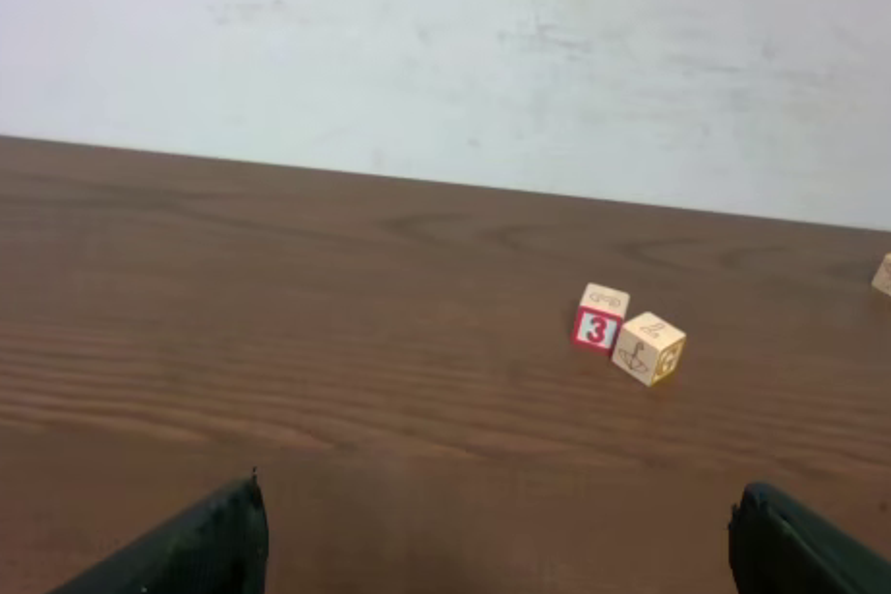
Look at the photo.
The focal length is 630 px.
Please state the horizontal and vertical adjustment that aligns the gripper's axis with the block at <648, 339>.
right 8.9 centimetres; down 11.9 centimetres
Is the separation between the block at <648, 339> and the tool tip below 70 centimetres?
yep
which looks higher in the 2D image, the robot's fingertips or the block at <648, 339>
the block at <648, 339>
